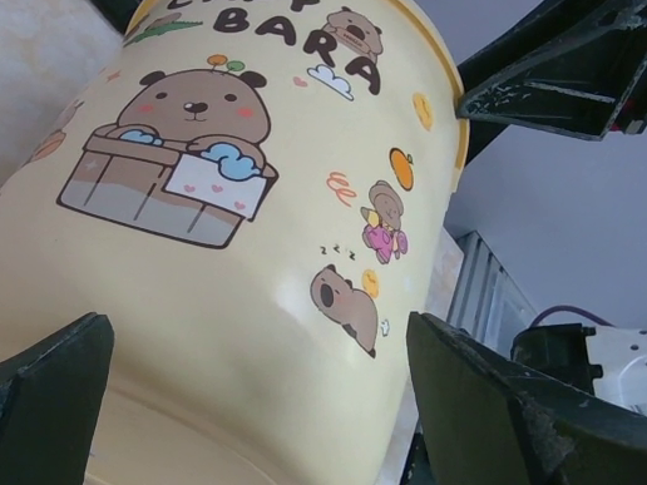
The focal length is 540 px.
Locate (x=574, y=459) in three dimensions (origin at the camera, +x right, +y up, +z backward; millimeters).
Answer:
(32, -28, -74)

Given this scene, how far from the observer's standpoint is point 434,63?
29.6 cm

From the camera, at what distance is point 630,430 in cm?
7.5

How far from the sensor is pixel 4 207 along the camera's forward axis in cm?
16.8

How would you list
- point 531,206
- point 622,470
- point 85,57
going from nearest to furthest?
point 622,470, point 85,57, point 531,206

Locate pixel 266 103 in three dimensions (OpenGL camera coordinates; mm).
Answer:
(-22, 52, -205)

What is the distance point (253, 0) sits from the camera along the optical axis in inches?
9.70

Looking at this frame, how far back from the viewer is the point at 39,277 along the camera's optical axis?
0.15 m

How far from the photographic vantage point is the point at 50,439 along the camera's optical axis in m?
0.10

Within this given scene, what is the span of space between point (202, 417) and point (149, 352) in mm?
25

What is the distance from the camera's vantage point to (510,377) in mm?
100

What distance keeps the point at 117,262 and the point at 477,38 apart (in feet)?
2.22

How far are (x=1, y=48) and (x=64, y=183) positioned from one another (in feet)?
0.93

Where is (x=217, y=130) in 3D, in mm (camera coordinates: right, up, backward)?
(-38, 40, -190)

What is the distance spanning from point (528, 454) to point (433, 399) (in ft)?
0.14

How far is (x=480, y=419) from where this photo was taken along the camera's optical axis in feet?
0.34

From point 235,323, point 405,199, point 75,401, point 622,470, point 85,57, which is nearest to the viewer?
point 622,470

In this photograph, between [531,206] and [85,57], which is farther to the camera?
[531,206]

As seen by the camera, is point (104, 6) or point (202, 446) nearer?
point (202, 446)

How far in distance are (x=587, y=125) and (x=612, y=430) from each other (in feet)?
0.91

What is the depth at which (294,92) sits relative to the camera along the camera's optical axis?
215mm
